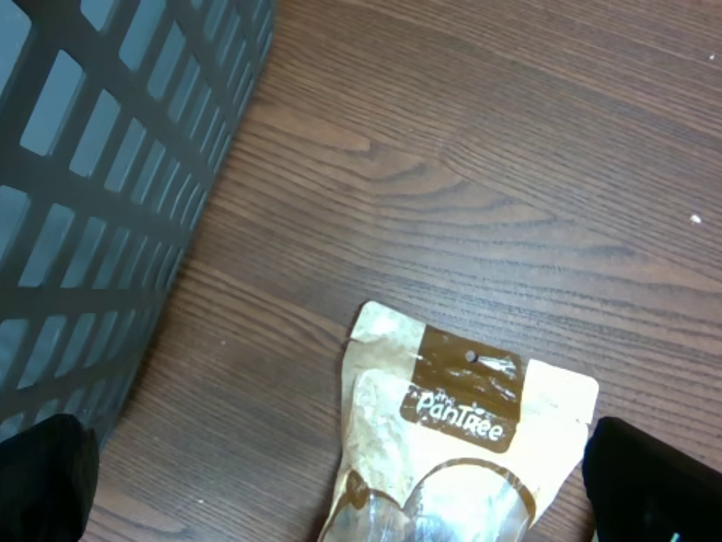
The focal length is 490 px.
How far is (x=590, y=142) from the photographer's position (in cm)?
34.0

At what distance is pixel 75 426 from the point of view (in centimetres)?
8.4

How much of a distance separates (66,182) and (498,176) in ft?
0.879

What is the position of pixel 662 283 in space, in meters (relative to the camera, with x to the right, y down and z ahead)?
(0.197, 0.008, 0.334)

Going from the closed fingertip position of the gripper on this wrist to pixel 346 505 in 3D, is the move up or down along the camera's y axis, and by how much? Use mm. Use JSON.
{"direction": "down", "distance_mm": 105}

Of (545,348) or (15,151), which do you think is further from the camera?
(545,348)

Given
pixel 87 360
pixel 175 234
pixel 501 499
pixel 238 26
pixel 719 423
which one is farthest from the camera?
pixel 719 423

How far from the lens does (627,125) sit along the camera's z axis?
1.122 ft

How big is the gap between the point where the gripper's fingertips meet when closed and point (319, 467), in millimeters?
243

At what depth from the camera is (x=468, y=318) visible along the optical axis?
0.328 metres

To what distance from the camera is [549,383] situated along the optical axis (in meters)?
0.322

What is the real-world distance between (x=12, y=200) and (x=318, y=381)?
22.8cm

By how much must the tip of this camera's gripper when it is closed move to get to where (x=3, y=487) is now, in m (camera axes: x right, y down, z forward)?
(-0.043, -0.003, -0.030)

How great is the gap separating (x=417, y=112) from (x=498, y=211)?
3.43 inches

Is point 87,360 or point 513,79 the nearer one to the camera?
point 87,360

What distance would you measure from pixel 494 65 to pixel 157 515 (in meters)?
0.380

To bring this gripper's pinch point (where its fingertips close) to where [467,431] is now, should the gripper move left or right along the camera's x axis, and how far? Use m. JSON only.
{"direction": "right", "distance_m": 0.073}

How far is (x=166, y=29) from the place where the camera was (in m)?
0.167

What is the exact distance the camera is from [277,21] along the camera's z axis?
1.117 ft

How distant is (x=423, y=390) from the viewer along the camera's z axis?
1.003 feet

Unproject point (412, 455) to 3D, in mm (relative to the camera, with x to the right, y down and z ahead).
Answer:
(31, 113, 303)

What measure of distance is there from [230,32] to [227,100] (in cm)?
4.1

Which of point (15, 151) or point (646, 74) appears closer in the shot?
point (15, 151)

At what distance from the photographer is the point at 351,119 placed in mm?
336

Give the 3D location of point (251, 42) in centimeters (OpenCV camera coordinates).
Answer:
(-6.1, -12.7, 26.7)

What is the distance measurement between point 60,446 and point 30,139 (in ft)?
0.276

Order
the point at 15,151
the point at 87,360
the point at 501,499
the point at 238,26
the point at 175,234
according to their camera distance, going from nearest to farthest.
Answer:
the point at 15,151 < the point at 87,360 < the point at 238,26 < the point at 175,234 < the point at 501,499
